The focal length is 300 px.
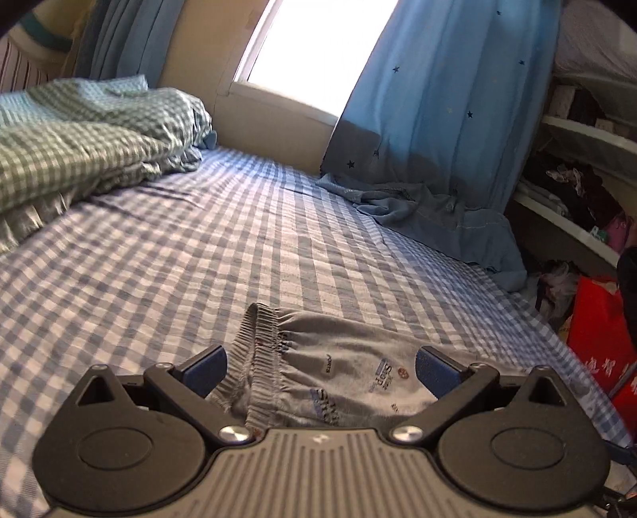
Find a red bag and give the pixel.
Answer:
(601, 339)

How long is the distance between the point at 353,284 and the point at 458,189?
1.135 metres

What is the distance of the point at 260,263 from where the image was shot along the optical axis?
0.446 metres

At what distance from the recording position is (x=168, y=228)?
42.7 centimetres

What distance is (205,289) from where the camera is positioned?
348mm

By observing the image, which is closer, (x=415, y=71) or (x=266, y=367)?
(x=266, y=367)

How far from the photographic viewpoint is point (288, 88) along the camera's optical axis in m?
1.086

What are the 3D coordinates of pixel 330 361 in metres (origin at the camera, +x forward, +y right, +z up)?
(0.324, 0.009, -0.096)

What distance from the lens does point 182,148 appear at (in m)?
0.629

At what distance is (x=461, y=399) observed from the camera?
73mm

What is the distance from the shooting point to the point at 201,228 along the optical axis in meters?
0.470

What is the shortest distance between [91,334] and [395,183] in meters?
1.285

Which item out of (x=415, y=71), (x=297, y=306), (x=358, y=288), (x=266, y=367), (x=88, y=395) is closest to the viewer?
(x=88, y=395)

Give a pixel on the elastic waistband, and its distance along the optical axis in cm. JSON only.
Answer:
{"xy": [255, 351], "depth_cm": 28.1}

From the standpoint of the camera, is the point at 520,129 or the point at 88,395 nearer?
the point at 88,395

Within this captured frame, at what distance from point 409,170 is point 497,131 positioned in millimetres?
527

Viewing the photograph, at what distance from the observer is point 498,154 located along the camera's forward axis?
46.75 inches

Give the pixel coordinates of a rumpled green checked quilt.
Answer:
(80,148)

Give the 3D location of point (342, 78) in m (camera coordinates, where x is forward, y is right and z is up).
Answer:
(1.070, 0.086, 0.854)

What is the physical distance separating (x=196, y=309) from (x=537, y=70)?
1.767m
